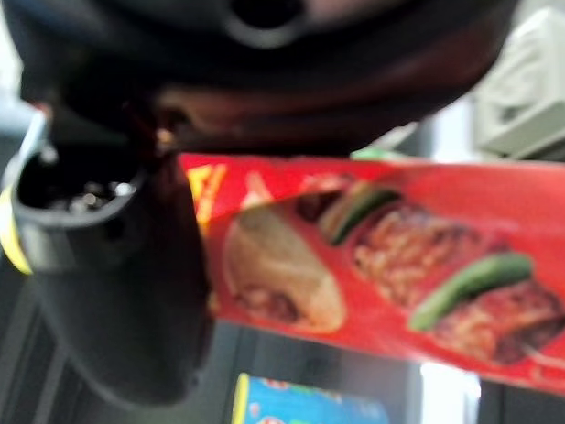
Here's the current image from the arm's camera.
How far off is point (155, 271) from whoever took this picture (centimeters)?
6.3 cm

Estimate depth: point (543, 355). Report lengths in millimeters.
68 mm

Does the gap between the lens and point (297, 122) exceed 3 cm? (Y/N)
Y

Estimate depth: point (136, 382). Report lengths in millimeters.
69 mm

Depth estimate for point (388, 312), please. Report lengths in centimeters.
7.4 cm

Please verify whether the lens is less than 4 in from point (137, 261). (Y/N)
Y

